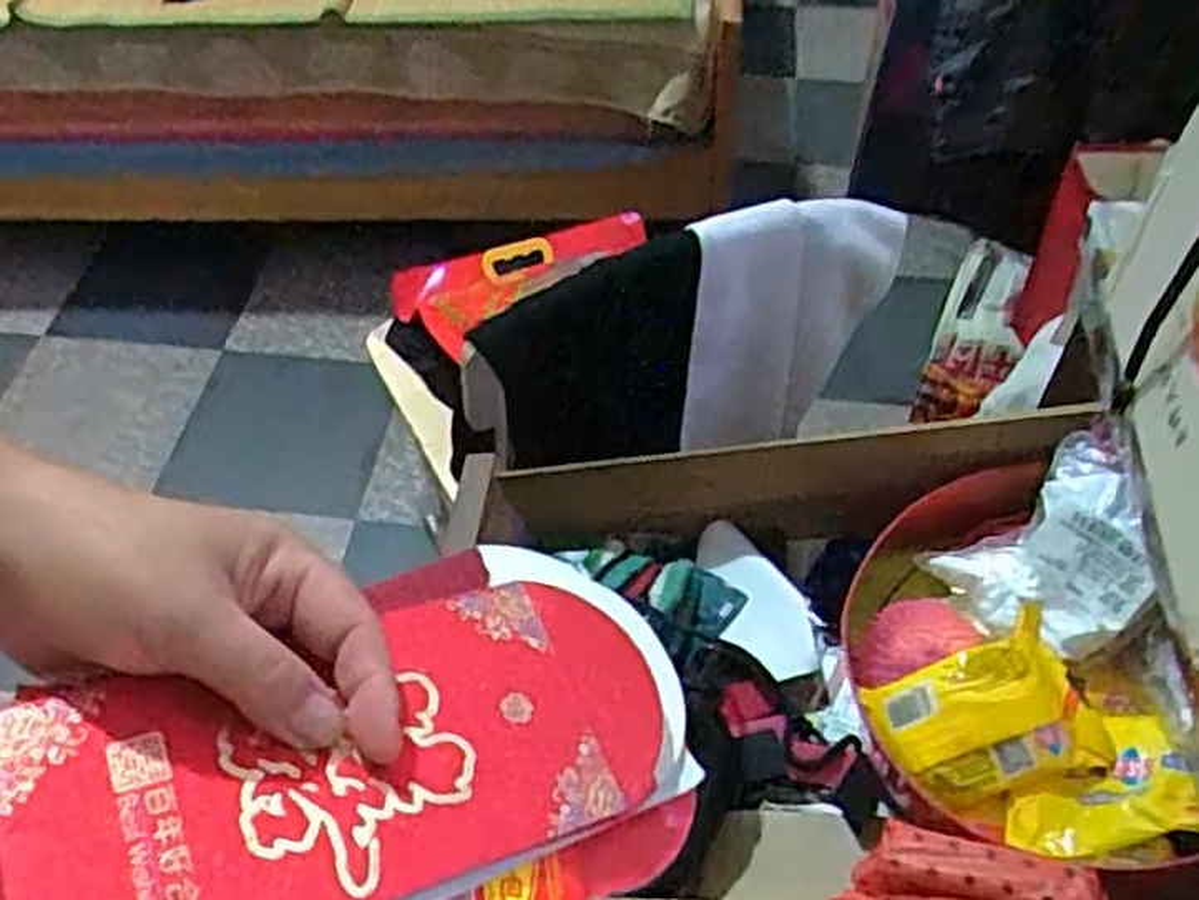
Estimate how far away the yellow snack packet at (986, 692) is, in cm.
49.9
